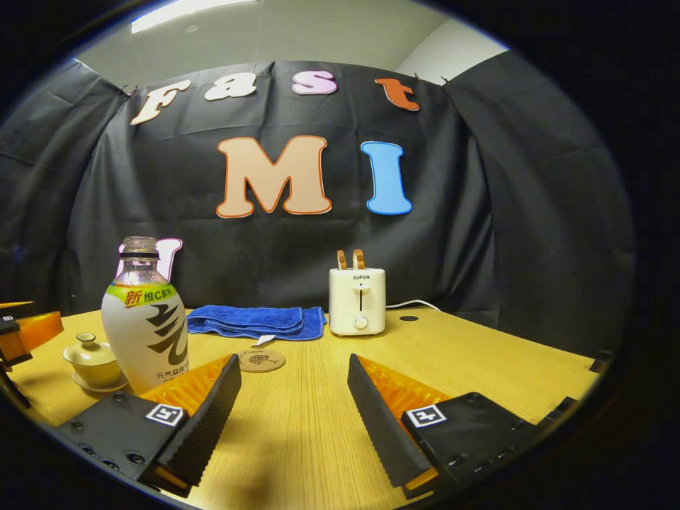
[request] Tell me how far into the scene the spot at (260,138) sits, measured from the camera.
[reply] 61.4 cm
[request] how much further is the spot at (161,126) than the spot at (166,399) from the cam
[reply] 50.4 cm
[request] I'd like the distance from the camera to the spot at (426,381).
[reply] 24.0 cm
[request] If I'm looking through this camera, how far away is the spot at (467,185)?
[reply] 64.5 cm
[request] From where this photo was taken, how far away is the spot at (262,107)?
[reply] 61.7 cm
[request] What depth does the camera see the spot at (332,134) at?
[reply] 63.9 cm
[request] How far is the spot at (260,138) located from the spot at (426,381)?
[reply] 80.5 cm
